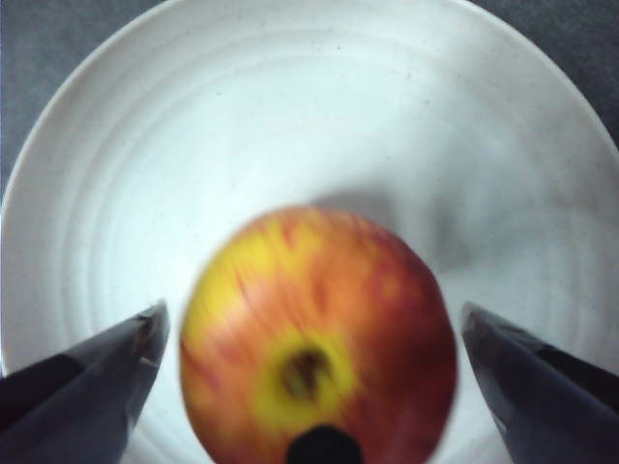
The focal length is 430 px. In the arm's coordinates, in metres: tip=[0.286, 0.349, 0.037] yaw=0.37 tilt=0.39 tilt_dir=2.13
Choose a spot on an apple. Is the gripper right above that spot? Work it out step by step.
Apple: pixel (316, 326)
Where the gripper would land: (316, 314)
Gap right in the image: about 0.002 m
Gap up in the image: about 0.006 m (measured in the arm's xy plane; from this camera angle, the point appears below the landing spot)
Image right, in the arm's axes = (cos(yaw), sin(yaw)) = (cos(0.37), sin(0.37)) = (0.932, 0.362)
Image up, in the arm's axes = (-sin(yaw), cos(yaw)) = (-0.362, 0.932)
Move = gap right * image right + gap up * image up = 0.002 * (0.932, 0.362) + 0.006 * (-0.362, 0.932) = (0.000, 0.006) m
Target = tip + move = (0.286, 0.349) + (0.000, 0.006) = (0.286, 0.355) m
Length of the move = sqrt(0.000^2 + 0.006^2) = 0.006 m
Lined up (within 0.02 m)? 0.006 < 0.02, so yes
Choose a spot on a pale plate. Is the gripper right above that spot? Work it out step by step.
Pale plate: pixel (413, 115)
Where the gripper would land: (316, 314)
Gap right in the image: about 0.029 m
Gap up in the image: about 0.065 m
Image right, in the arm's axes = (cos(yaw), sin(yaw)) = (cos(0.37), sin(0.37)) = (0.932, 0.362)
Image up, in the arm's axes = (-sin(yaw), cos(yaw)) = (-0.362, 0.932)
Move = gap right * image right + gap up * image up = 0.029 * (0.932, 0.362) + 0.065 * (-0.362, 0.932) = (0.003, 0.071) m
Target = tip + move = (0.286, 0.349) + (0.003, 0.071) = (0.289, 0.420) m
Length of the move = sqrt(0.003^2 + 0.071^2) = 0.071 m
Lined up (within 0.02 m)? 0.071 >= 0.02, so no
